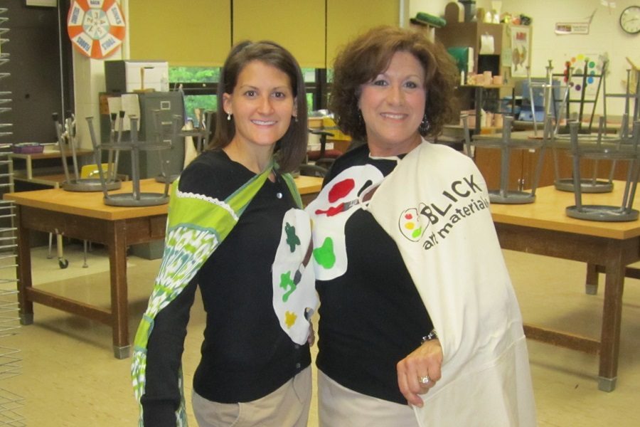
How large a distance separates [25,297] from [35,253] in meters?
1.79

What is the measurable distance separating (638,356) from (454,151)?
2.71m

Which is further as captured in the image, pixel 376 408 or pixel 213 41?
pixel 213 41

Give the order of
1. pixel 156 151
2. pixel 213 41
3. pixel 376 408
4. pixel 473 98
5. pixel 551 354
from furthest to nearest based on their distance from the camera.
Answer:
pixel 473 98 > pixel 213 41 > pixel 156 151 > pixel 551 354 > pixel 376 408

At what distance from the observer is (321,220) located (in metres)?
1.65

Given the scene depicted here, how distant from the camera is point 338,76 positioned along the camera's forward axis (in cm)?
176

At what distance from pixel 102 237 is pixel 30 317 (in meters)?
0.88

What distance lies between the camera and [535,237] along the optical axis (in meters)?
3.49

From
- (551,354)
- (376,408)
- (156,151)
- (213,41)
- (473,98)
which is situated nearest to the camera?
(376,408)

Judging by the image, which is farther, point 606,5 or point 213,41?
point 606,5

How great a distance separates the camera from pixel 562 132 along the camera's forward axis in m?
6.70

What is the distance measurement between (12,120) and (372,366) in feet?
16.5

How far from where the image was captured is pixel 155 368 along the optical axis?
1.44 metres

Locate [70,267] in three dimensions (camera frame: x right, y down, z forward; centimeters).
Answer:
(-174, 38, 548)

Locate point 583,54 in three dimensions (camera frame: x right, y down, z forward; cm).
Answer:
(318, -192, 950)

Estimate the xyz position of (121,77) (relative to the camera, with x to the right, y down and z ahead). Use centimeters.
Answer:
(-141, -97, 561)

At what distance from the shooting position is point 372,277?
60.7 inches

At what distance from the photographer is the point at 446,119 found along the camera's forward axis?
173 centimetres

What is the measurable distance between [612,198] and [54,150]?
3863 mm

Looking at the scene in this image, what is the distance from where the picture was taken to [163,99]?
220 inches

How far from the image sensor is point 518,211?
3.57 metres

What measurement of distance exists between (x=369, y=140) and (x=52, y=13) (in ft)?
16.2

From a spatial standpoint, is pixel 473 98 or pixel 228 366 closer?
pixel 228 366
